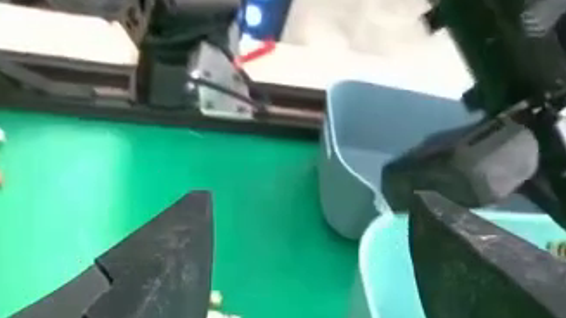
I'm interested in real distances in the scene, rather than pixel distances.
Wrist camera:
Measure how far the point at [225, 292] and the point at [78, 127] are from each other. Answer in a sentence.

It comes to 213 mm.

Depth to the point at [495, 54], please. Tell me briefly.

237 mm.

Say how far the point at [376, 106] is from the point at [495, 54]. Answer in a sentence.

That's roughly 298 mm.

